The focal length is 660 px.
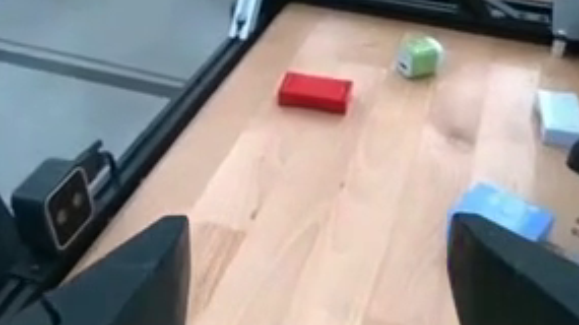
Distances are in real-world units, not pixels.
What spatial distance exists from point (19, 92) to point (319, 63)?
1.705m

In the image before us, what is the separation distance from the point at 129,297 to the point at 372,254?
38.7cm

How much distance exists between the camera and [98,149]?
18.36 inches

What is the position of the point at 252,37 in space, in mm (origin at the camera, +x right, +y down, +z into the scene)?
(-39, -133, 692)

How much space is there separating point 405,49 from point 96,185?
0.319 m

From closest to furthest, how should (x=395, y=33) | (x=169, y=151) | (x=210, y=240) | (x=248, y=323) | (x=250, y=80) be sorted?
(x=248, y=323)
(x=210, y=240)
(x=169, y=151)
(x=250, y=80)
(x=395, y=33)

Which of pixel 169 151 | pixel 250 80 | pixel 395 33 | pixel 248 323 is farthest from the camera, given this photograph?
pixel 395 33

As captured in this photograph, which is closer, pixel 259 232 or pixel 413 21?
pixel 259 232

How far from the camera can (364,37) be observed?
69.8cm

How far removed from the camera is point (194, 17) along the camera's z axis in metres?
2.555

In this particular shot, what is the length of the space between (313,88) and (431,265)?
0.208 metres

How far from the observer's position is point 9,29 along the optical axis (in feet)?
8.014

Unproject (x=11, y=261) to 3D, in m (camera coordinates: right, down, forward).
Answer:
(-0.212, 0.075, 0.496)

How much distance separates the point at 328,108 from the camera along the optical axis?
582 mm

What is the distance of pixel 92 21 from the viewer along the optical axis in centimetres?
250.3

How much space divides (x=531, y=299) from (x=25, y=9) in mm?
2811

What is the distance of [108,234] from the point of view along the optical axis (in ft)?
1.504

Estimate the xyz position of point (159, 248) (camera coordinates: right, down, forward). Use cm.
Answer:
(-1.8, 1.2, 9.0)

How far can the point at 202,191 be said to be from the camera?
0.497m

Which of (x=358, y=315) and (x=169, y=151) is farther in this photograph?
(x=169, y=151)

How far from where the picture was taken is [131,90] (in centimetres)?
211.9

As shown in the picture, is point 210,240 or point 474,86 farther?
point 474,86

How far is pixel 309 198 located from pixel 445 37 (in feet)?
0.996
